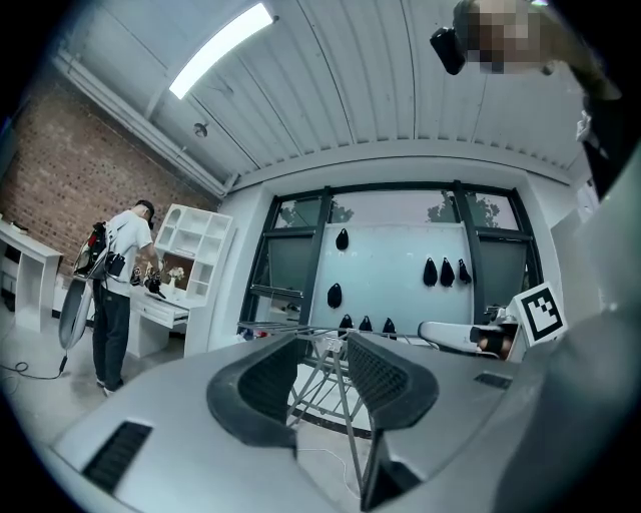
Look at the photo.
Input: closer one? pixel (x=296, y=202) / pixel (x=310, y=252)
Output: pixel (x=310, y=252)
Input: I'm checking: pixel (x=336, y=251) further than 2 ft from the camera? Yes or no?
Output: yes
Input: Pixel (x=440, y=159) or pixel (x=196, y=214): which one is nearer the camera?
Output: pixel (x=440, y=159)
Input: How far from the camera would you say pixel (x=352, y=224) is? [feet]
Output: 5.8 ft
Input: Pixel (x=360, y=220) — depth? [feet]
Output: 5.8 ft
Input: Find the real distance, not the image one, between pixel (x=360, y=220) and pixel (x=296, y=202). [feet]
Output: 3.5 ft
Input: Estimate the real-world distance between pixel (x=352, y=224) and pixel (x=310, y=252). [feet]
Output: 1.9 ft
